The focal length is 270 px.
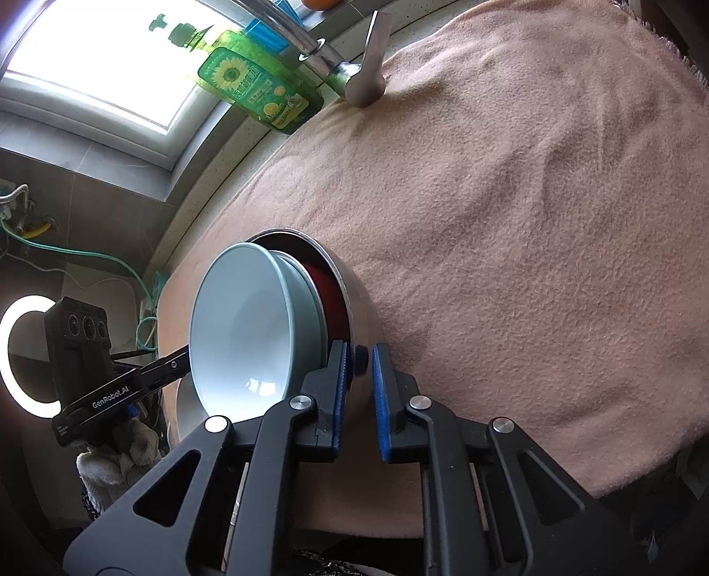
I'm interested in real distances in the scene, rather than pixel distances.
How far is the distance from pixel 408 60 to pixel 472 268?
0.230 m

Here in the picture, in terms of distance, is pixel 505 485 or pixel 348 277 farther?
pixel 348 277

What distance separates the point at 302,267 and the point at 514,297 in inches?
4.81

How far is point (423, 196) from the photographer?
7.29 inches

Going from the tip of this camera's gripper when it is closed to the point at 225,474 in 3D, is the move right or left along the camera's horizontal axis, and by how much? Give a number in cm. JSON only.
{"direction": "left", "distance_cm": 3.6}

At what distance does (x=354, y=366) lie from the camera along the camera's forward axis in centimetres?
12.0

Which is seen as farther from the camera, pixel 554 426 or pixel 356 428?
pixel 356 428

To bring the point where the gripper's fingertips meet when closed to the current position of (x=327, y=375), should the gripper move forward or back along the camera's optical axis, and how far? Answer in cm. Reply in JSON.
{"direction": "back", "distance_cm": 3.4}

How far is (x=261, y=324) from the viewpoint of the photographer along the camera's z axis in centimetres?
16.4

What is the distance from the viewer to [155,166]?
484 mm

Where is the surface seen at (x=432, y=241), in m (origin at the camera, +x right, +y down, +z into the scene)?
(0.051, -0.026, 0.177)

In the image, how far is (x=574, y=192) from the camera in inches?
4.88

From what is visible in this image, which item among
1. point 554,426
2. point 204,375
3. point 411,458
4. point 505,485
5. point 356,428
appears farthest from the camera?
point 356,428

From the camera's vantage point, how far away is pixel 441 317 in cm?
16.6

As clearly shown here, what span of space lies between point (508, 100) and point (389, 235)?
5.85 inches

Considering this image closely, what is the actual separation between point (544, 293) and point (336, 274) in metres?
0.119

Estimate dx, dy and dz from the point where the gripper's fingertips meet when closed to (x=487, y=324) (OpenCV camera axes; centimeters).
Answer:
(7.8, -1.0, 2.0)

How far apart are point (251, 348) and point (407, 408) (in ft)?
0.397

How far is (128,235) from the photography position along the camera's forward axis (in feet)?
1.661

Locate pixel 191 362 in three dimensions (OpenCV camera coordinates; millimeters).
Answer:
(-114, 57, 159)

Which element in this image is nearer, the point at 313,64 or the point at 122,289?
the point at 313,64

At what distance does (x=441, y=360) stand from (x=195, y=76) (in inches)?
15.90

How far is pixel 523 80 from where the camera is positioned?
0.475 ft

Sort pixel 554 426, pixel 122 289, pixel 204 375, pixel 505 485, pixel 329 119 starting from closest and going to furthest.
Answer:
pixel 505 485
pixel 554 426
pixel 204 375
pixel 329 119
pixel 122 289

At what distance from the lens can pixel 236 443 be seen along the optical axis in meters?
0.063

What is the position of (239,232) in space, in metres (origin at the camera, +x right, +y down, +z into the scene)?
(-0.149, -0.061, 0.325)

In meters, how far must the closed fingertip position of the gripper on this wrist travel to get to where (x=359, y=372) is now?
0.009
